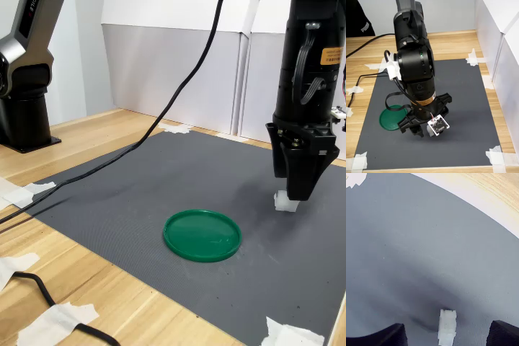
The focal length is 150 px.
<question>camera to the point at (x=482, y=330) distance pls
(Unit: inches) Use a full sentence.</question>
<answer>Measured from the camera, the point at (x=482, y=330) is 4.3 inches away.</answer>
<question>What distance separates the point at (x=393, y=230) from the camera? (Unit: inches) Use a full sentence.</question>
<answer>Looking through the camera, the point at (x=393, y=230) is about 4.5 inches away.</answer>
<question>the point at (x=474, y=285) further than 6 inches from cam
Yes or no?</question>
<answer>no</answer>
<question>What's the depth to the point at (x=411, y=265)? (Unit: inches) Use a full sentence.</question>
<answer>The picture puts the point at (x=411, y=265) at a depth of 4.4 inches.</answer>
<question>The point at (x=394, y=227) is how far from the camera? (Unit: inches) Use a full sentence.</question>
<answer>The estimated depth of the point at (x=394, y=227) from the camera is 4.5 inches.</answer>
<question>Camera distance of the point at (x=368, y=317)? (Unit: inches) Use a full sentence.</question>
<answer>The camera sees the point at (x=368, y=317) at a depth of 4.6 inches.</answer>
